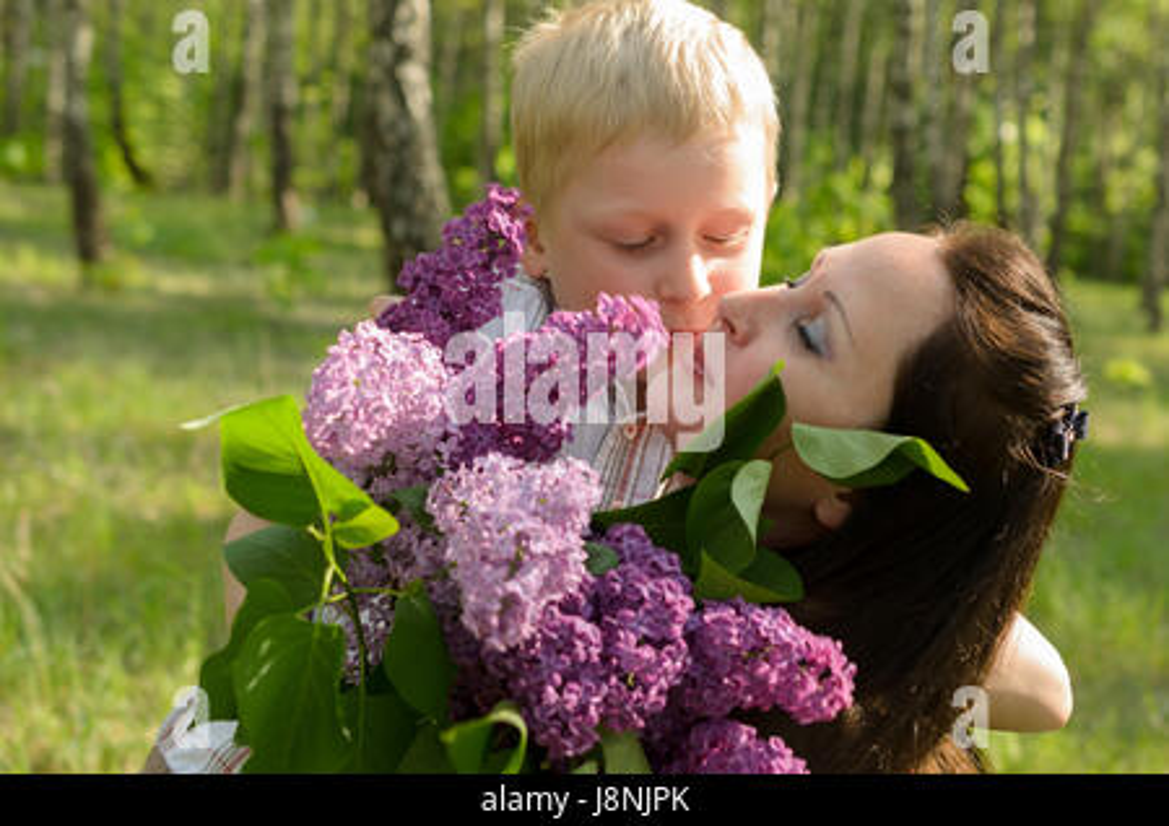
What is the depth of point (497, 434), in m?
0.746
